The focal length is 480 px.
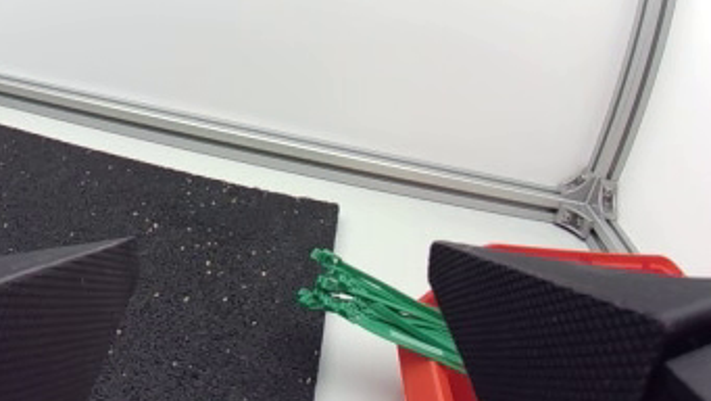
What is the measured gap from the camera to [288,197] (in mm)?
528

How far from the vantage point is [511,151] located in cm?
64.5

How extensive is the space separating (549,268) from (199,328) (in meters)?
0.314

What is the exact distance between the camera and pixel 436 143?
641 mm

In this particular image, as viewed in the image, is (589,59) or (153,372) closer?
(153,372)

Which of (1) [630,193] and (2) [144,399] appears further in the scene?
(1) [630,193]

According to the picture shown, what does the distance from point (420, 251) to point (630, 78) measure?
0.372 metres

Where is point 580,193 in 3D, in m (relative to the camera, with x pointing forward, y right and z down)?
(0.630, 0.325, -0.001)

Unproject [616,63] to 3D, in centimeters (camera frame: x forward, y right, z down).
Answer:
(57.7, 37.4, -17.4)

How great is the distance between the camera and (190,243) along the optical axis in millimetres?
419

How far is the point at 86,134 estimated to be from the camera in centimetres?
56.6

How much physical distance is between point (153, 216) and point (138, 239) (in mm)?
42

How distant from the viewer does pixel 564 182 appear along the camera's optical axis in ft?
2.183

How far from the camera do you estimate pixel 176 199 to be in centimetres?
47.3

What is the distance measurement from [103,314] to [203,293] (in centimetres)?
30.1

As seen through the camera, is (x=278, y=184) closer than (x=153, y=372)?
No

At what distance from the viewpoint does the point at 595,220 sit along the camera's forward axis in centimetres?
59.9
